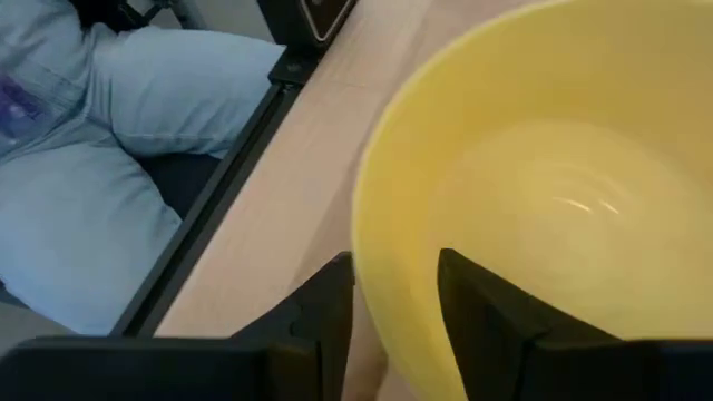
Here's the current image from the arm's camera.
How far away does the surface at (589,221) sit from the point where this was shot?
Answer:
about 13 centimeters
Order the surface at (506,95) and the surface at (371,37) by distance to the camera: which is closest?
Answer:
the surface at (506,95)
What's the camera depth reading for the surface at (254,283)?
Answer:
about 14 centimeters
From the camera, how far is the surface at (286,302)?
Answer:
about 7 centimeters
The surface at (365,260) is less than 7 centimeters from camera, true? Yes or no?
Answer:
no
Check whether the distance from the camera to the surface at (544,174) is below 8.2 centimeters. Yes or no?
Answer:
no
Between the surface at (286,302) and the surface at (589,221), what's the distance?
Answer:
about 11 centimeters
